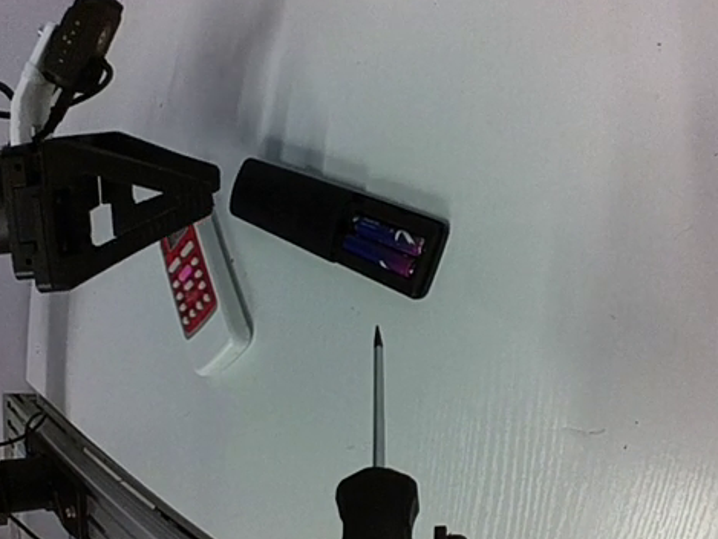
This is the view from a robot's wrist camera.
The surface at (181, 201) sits 8.9 inches from the camera.
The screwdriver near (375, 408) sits 9.8 inches from the camera.
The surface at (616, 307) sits 7.4 inches from the camera.
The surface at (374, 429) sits 9.7 inches from the camera.
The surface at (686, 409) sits 6.5 inches from the camera.
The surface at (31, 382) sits 24.8 inches from the camera.
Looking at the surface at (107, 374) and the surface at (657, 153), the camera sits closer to the surface at (657, 153).
